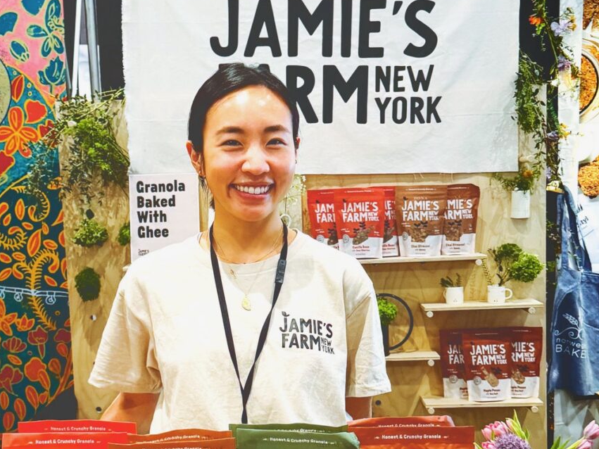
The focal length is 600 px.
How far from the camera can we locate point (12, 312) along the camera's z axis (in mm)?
3089

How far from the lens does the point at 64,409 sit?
3099 millimetres

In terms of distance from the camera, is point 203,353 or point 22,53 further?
point 22,53

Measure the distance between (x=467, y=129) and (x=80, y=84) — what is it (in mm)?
1977

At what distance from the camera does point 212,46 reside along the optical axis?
2905 millimetres

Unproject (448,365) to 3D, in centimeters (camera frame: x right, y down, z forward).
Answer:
(76, 72, 311)

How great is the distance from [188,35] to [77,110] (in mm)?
681

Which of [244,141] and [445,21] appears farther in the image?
[445,21]

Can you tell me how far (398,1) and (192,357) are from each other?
208cm

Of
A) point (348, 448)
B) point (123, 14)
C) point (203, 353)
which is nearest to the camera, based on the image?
point (348, 448)

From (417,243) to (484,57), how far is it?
966mm

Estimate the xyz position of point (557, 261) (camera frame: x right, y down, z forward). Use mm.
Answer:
(1335, 192, 3192)

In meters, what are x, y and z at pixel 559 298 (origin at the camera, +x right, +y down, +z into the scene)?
(1.35, 0.38, 3.19)

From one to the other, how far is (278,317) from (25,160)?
2.01m

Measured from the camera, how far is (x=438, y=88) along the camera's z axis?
9.79 feet

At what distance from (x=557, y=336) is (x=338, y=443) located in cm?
217

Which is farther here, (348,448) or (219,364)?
(219,364)

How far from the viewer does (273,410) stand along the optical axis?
1.66 m

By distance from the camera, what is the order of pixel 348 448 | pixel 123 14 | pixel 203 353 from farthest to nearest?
pixel 123 14, pixel 203 353, pixel 348 448

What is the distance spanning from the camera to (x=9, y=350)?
3088 mm

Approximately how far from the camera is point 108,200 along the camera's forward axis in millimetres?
3050

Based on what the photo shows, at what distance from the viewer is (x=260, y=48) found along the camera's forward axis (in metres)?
2.93

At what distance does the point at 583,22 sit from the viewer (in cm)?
314
